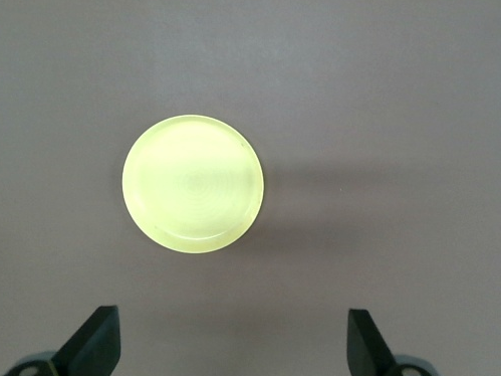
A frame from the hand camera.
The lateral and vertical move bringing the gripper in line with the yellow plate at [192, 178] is 8.1 centimetres left and 1.4 centimetres up.
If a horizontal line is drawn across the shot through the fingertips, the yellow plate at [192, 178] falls above it.
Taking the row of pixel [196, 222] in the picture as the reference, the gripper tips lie below it.
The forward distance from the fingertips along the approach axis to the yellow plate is 36.6 centimetres.
